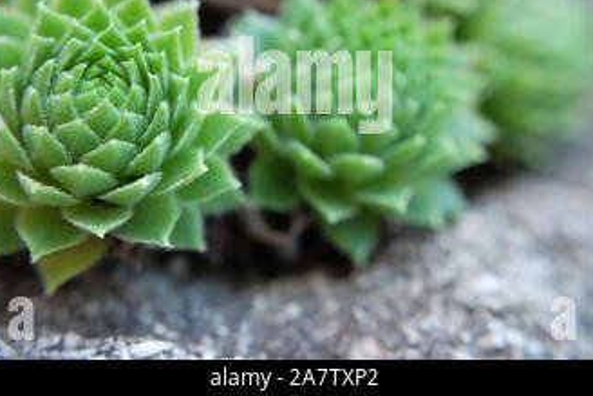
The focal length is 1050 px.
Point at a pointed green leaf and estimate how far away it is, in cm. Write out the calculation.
Pixel: (46, 232)
Opposite edges: (17, 223), (82, 241)
Span in the image = sqrt((82 - 17)^2 + (241 - 223)^2) = 67 px
Actual span: about 1.0 cm
Distance from the camera = focal length * actual span / span in the image = 1050 * 1.0 / 67 = 15.7 cm
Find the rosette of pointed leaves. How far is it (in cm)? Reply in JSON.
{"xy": [76, 129], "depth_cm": 15.1}
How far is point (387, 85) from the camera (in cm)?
17.2
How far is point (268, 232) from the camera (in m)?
0.184
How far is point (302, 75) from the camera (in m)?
0.173
